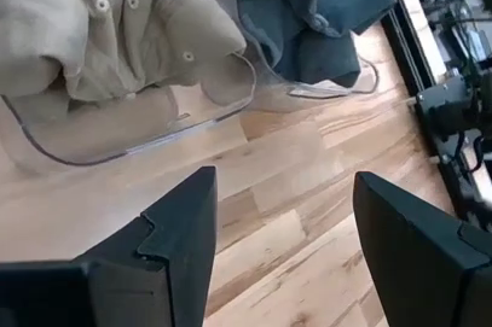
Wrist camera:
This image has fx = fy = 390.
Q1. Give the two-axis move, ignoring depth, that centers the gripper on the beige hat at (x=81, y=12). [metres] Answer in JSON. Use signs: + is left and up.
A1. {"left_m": 0.119, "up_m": 0.038}

